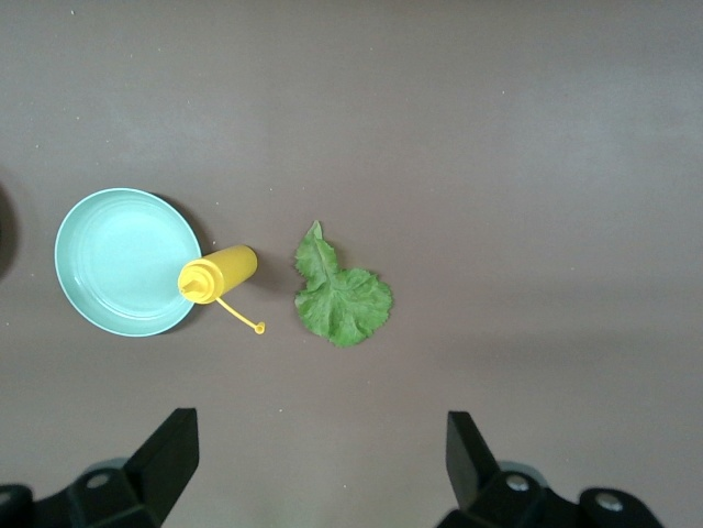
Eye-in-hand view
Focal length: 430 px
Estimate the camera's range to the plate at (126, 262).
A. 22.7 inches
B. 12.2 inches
A
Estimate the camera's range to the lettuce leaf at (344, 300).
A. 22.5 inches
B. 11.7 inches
A
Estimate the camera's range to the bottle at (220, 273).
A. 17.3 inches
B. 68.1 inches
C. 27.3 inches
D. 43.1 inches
A
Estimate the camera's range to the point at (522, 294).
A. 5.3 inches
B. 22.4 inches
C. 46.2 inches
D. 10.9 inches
B
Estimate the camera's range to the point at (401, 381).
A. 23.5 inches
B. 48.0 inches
A
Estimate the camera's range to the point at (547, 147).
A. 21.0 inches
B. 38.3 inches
A
